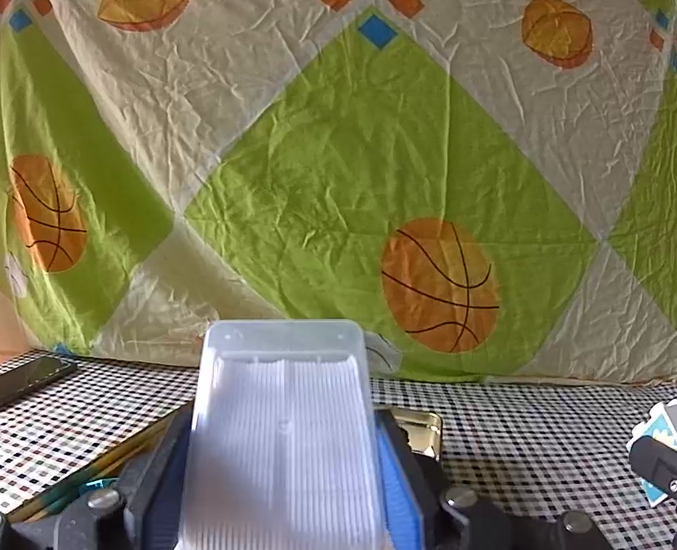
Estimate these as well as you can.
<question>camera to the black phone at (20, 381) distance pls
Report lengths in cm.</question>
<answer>approx. 36.2 cm</answer>
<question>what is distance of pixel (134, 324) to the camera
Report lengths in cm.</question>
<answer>approx. 47.6 cm</answer>
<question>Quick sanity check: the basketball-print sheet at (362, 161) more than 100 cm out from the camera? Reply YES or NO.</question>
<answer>NO</answer>
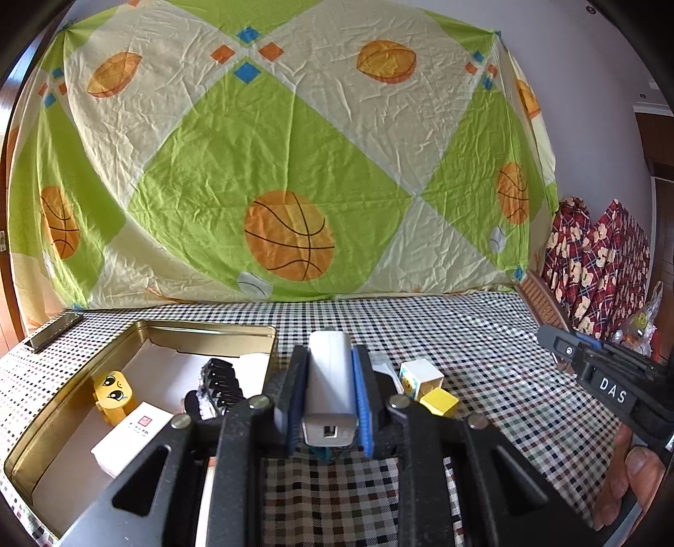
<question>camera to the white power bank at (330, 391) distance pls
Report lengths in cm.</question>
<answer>approx. 9.9 cm</answer>
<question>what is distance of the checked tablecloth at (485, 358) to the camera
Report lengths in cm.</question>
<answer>approx. 30.6 cm</answer>
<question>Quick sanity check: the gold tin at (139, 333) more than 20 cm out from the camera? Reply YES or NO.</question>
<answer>YES</answer>
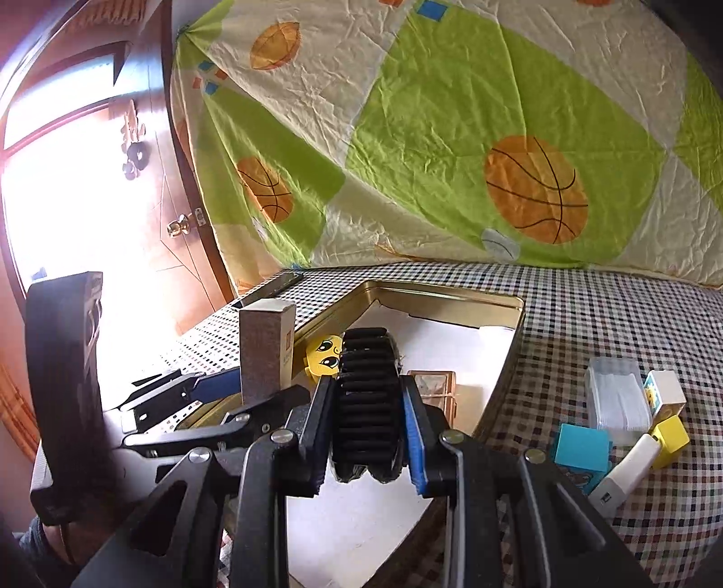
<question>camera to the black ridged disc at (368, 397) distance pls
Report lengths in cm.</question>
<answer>approx. 10.5 cm</answer>
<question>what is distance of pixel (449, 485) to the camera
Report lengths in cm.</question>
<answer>approx. 6.4 cm</answer>
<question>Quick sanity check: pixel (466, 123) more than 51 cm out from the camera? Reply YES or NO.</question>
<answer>NO</answer>
